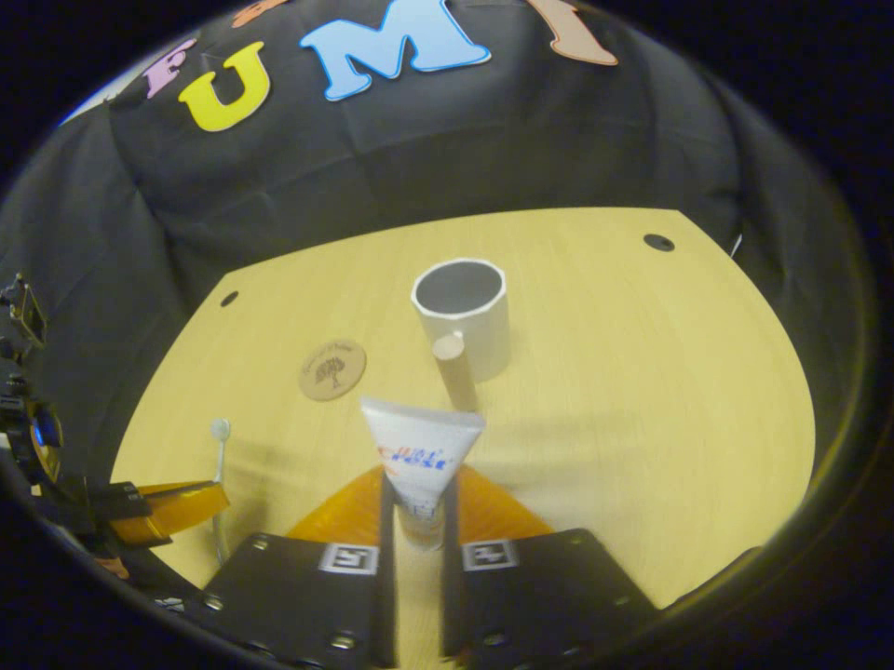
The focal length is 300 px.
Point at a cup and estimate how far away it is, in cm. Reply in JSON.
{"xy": [458, 291], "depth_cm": 28.2}
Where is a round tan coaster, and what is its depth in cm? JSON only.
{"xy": [334, 366], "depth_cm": 34.3}
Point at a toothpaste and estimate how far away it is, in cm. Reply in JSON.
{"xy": [426, 438], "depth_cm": 10.2}
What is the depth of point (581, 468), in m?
0.194
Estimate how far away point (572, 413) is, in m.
0.230
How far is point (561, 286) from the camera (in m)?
0.336
